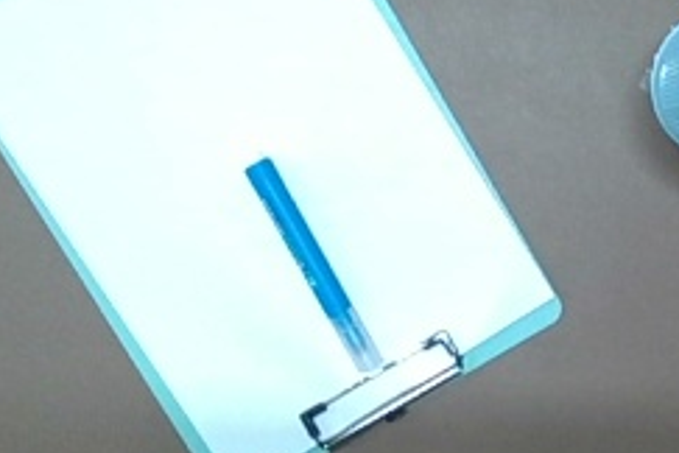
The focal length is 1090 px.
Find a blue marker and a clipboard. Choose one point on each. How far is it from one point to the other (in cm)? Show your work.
Blue marker: pixel (264, 174), depth ≈ 57.8 cm
Clipboard: pixel (208, 34), depth ≈ 58.3 cm
Difference across the image ≈ 8.3 cm
Depth difference = 58.3 - 57.8 = 0.5 cm
Distance = sqrt(difference across the image^2 + depth difference^2) = sqrt(8.3^2 + 0.5^2) = 8.3 cm
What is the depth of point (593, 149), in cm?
59.5
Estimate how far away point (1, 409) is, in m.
0.612
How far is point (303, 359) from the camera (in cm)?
60.7
